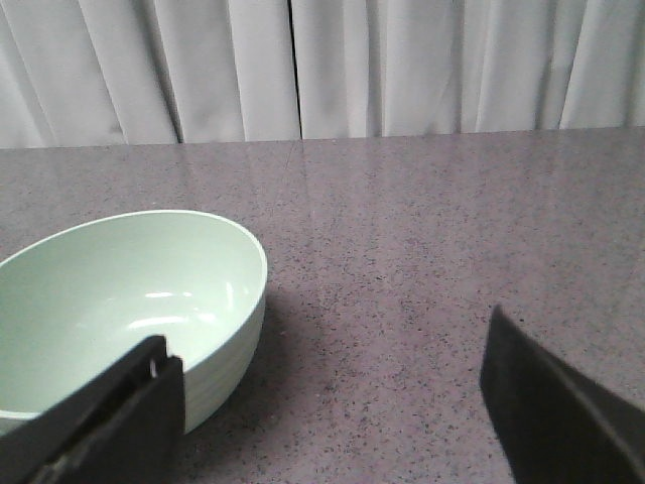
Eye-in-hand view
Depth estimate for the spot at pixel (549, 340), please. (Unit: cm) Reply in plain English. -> From where the picture was taken, the spot at pixel (549, 340) is about 38.8 centimetres away.
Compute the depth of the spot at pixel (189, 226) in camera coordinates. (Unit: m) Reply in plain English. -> The spot at pixel (189, 226) has a depth from the camera of 0.399 metres.
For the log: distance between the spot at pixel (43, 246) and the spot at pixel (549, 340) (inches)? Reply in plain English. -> The 3D distance between the spot at pixel (43, 246) and the spot at pixel (549, 340) comes to 15.4 inches.
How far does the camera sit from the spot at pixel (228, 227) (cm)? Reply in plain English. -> Measured from the camera, the spot at pixel (228, 227) is 38.1 centimetres away.
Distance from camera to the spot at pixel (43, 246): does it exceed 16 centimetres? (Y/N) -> Y
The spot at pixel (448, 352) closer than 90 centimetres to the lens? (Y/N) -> Y
